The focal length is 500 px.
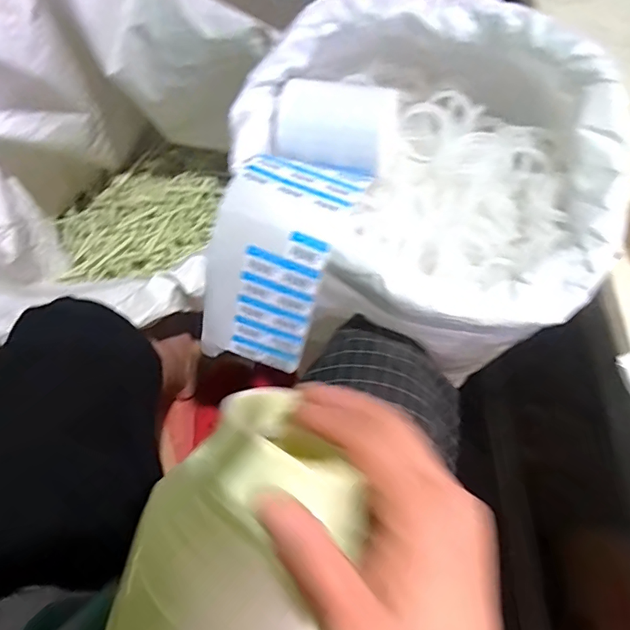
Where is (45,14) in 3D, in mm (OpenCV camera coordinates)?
(-399, -445, 736)

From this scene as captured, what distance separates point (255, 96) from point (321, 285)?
0.207 metres

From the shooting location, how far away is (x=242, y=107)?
1.628 feet

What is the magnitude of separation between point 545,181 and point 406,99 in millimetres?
199

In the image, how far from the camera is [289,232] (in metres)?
0.439

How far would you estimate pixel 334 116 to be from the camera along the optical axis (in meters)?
0.535

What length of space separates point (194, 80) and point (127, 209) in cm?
37.6

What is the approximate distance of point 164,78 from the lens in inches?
30.55

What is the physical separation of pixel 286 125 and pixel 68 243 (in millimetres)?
723

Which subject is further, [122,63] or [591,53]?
[122,63]

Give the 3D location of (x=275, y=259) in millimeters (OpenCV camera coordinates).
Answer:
(-36, -50, 448)

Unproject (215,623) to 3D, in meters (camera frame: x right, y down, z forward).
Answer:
(-0.045, 0.138, 0.223)

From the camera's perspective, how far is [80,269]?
3.361 ft

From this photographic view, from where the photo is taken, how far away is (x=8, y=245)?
848mm

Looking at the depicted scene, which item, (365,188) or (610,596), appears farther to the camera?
(610,596)

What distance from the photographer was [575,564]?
2.572 feet

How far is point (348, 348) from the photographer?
0.480 meters

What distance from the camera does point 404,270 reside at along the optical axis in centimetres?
44.8

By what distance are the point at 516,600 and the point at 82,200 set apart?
1.152 metres

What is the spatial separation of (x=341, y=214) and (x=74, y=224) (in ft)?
2.797

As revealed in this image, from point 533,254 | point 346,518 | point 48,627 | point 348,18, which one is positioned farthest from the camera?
point 348,18

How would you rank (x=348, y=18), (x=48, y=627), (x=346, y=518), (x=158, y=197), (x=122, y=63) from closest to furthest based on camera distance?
(x=346, y=518) < (x=48, y=627) < (x=348, y=18) < (x=122, y=63) < (x=158, y=197)

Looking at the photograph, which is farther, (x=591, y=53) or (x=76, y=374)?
(x=76, y=374)
